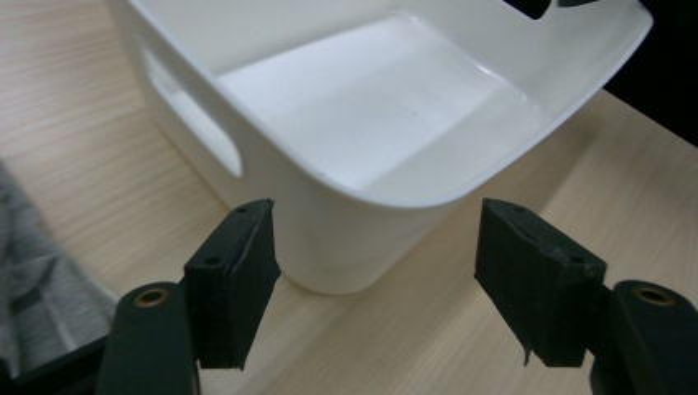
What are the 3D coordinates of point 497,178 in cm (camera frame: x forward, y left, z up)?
(25.0, -10.5, 1.4)

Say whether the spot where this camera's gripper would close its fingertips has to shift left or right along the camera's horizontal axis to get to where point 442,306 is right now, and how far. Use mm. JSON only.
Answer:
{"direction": "right", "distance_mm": 39}

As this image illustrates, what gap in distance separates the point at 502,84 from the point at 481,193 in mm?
139

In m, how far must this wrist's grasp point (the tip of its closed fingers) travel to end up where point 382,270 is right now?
0.07

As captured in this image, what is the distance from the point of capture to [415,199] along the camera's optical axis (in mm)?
223

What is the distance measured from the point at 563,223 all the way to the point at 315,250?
190mm

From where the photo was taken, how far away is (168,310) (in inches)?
2.44

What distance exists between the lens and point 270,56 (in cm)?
27.3

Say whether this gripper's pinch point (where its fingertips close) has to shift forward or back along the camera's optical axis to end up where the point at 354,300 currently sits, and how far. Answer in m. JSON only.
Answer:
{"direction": "forward", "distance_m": 0.064}

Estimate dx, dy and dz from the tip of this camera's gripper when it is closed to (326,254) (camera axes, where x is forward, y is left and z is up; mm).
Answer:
(21, 18, -14)

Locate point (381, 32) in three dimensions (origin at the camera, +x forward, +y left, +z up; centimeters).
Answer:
(32.8, -3.0, 15.3)

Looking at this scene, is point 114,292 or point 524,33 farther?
point 524,33

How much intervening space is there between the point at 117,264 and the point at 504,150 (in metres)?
0.26

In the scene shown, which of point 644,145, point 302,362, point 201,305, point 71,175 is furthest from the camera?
point 644,145

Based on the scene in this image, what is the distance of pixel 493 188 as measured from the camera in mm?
244

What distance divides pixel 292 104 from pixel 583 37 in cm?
21.8

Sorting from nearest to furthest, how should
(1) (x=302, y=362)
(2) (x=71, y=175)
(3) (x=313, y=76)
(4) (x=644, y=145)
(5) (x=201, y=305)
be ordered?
(5) (x=201, y=305)
(1) (x=302, y=362)
(2) (x=71, y=175)
(3) (x=313, y=76)
(4) (x=644, y=145)

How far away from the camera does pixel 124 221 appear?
0.17m

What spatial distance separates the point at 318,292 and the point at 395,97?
0.17 m

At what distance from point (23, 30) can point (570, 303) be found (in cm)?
33.3

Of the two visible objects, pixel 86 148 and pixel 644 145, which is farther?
pixel 644 145

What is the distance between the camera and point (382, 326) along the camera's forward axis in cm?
17.3

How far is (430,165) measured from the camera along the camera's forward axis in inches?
9.57

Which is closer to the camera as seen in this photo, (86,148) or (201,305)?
(201,305)

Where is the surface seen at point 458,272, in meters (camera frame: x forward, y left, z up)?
(0.200, -0.061, -0.042)

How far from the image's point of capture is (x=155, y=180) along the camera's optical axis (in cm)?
19.2

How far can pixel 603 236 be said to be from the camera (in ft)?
0.79
